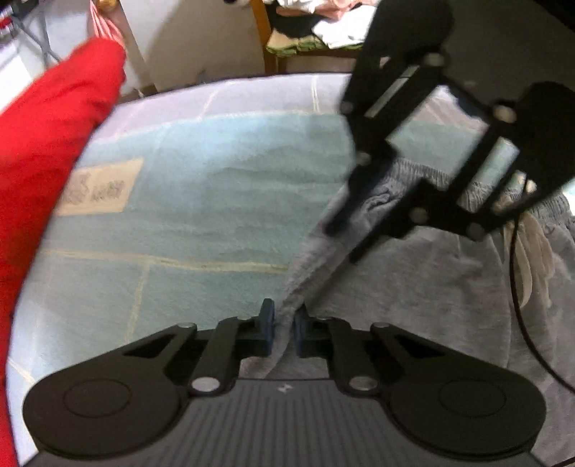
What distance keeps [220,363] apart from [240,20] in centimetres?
115.0

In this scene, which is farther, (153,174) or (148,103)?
(148,103)

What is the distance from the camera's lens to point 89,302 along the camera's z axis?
167mm

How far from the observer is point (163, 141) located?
243 millimetres

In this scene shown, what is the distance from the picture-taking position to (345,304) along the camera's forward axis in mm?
152

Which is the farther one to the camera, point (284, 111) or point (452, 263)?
point (284, 111)

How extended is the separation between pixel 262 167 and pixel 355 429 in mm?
192

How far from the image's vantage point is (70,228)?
0.682 ft

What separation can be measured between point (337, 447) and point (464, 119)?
31.1cm

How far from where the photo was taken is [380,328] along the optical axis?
89 millimetres

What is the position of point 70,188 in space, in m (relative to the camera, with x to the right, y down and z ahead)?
(-0.261, -0.064, 0.240)

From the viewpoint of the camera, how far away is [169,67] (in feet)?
3.276

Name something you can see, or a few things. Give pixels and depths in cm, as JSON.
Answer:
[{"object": "grey shorts", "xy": [413, 287], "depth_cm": 15.6}]

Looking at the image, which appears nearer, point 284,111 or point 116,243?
point 116,243

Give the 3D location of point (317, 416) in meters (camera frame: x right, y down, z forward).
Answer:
(0.007, 0.041, 0.052)

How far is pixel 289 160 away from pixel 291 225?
6.2cm

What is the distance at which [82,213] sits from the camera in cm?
21.5

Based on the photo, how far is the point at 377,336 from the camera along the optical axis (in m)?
0.085
